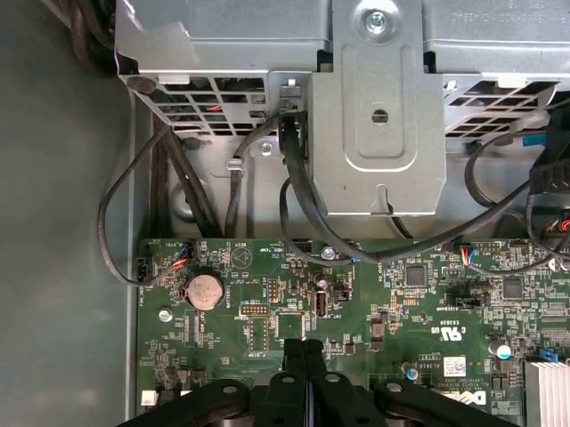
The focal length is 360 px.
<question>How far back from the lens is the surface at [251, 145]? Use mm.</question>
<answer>About 219 mm</answer>
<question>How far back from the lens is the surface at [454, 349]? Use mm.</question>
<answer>About 205 mm</answer>
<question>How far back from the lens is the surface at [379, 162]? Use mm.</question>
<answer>About 127 mm</answer>
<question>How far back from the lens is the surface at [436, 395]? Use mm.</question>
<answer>About 102 mm</answer>
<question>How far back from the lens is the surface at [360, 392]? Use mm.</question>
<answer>About 104 mm</answer>
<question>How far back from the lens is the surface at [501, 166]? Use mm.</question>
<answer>About 226 mm</answer>
